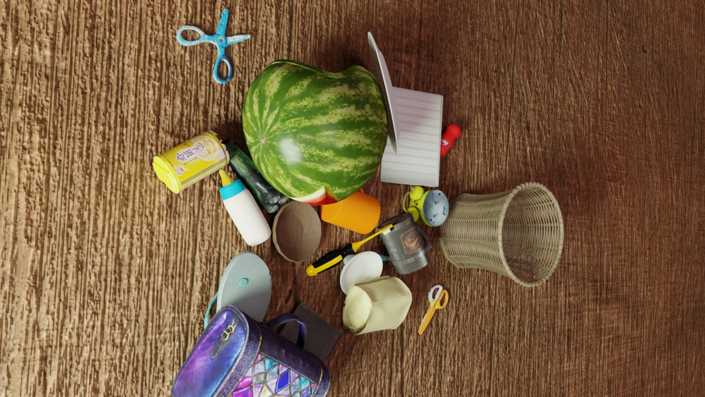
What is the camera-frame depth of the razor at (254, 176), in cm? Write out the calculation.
Edge pixels: (222, 142), (282, 205)
Real size across the line of sight ≈ 15.3 cm
Size in pixels = sqrt((282 - 222)^2 + (205 - 142)^2) = 87 px
Focal length ≈ 510 px
Distance from the camera = focal length * real size / size in pixels = 510 * 15.3 / 87 = 89.7 cm
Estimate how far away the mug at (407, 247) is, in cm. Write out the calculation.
Edge pixels: (393, 216), (417, 270)
Real size across the line of sight ≈ 12.6 cm
Size in pixels = sqrt((417 - 393)^2 + (270 - 216)^2) = 59 px
Distance from the camera = focal length * real size / size in pixels = 510 * 12.6 / 59 = 108.9 cm
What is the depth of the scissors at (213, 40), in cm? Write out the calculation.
Edge pixels: (180, 27), (230, 80)
Real size across the line of sight ≈ 12.7 cm
Size in pixels = sqrt((230 - 180)^2 + (80 - 27)^2) = 73 px
Distance from the camera = focal length * real size / size in pixels = 510 * 12.7 / 73 = 88.7 cm
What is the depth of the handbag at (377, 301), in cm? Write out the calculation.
Edge pixels: (343, 305), (410, 305)
Real size across the line of sight ≈ 13.7 cm
Size in pixels = 410 - 343 = 67 px
Distance from the camera = focal length * real size / size in pixels = 510 * 13.7 / 67 = 104.3 cm
